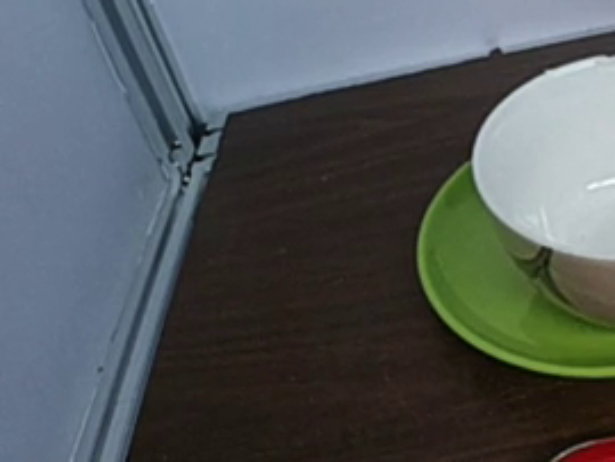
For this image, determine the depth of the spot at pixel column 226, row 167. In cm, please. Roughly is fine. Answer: ~45 cm.
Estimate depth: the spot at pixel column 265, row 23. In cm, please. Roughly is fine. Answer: ~49 cm.
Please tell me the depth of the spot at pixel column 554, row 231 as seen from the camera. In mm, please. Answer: ~284 mm.
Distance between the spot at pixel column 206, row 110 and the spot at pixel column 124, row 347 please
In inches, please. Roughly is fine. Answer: ~8 in.
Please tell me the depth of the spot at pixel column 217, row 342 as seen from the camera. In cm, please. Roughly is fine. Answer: ~34 cm.
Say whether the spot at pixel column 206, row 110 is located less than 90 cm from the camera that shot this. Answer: Yep.
